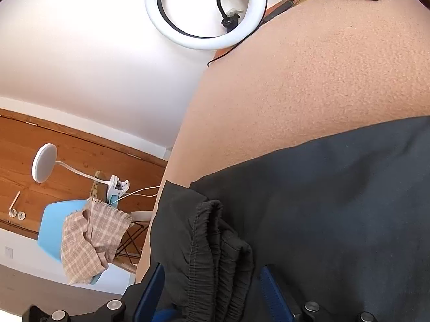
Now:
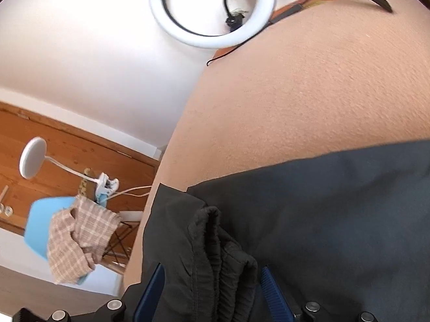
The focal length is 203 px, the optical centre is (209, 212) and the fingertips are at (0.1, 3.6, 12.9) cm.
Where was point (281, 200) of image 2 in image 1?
[271, 187]
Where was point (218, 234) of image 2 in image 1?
[218, 226]
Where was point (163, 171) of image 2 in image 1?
[169, 169]
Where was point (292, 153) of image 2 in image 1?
[281, 145]
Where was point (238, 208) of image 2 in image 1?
[233, 199]
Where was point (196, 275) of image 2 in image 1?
[195, 262]
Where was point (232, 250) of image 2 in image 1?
[228, 238]
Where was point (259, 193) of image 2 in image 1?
[252, 183]
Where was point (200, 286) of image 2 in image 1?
[198, 273]
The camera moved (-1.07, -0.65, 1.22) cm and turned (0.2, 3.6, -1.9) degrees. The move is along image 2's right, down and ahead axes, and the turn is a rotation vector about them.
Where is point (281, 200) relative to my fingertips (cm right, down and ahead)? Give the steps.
Same point in image 1: (271, 187)
Lens distortion: small
With the camera's turn undone = (271, 187) rotated by (-0.2, -3.6, 1.9) degrees = (258, 190)
Parallax in x = 258 − 281 = -23 px
Pixels from centre = 258 − 209 = 49 px
Depth = (focal length × move right − pixels from centre × move ahead) ÷ parallax = (203 × (-1.07) − 49 × 1.22) ÷ (-23) = (-217.21 − 59.78) ÷ (-23) = -276.99 ÷ (-23) = 12.0 cm
Right of the camera ≈ 4.5 cm
Down from the camera ≈ -0.7 cm
Offset = (right, down, depth) − fingertips = (4.5, -0.7, 12.0) − (0.1, 3.6, 12.9) = (4.4, -4.3, -0.9) cm
Is that point where the fingertips would close? no
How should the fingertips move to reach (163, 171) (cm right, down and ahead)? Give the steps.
Same point in image 1: (169, 169)
Lens distortion: small
With the camera's turn undone = (169, 169) rotated by (-0.2, -3.6, 1.9) degrees = (157, 168)
Parallax in x = 157 − 163 = -6 px, too small to triangulate
Depth by eye ≈ 30.2 cm
Right of the camera ≈ -7.2 cm
Down from the camera ≈ -6.4 cm
Offset = (right, down, depth) − fingertips = (-7.2, -6.4, 30.2) − (0.1, 3.6, 12.9) = (-7.3, -10.0, 17.3) cm
Is that point where the fingertips would close? no
